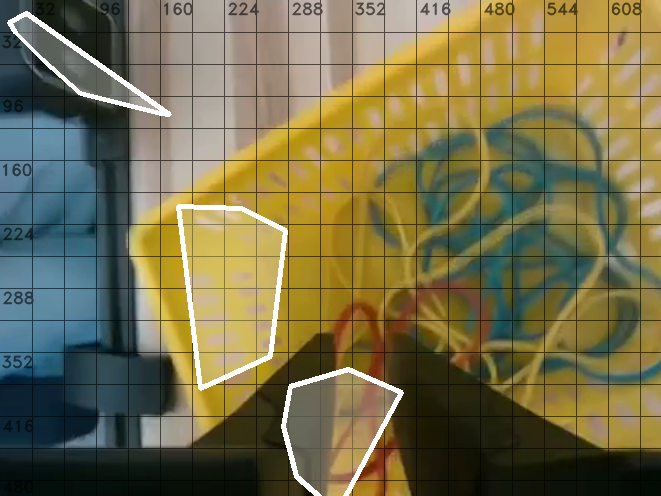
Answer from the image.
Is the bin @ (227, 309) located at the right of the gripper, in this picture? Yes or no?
no
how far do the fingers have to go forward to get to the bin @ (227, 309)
0.057 metres
